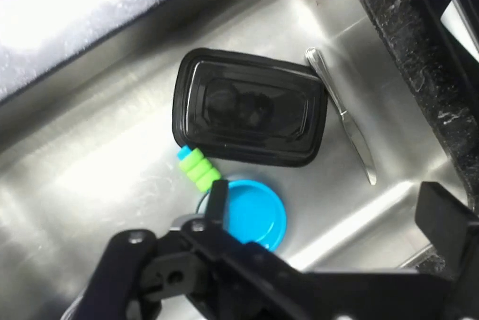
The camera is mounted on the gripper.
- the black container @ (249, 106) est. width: 14.5 cm.
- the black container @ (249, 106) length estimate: 21.1 cm.
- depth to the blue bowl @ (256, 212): 52.6 cm.
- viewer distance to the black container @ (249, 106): 45.7 cm.
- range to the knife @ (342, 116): 52.0 cm.
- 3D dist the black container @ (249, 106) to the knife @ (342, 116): 15.1 cm.
